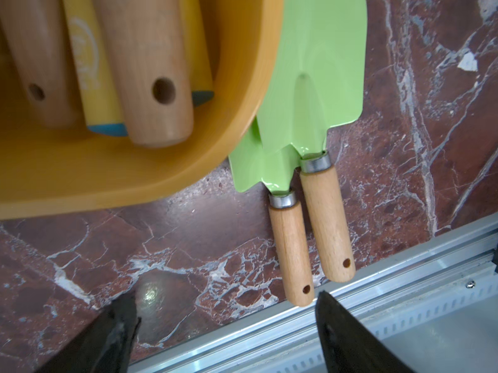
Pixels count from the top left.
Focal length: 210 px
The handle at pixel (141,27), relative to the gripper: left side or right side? Left.
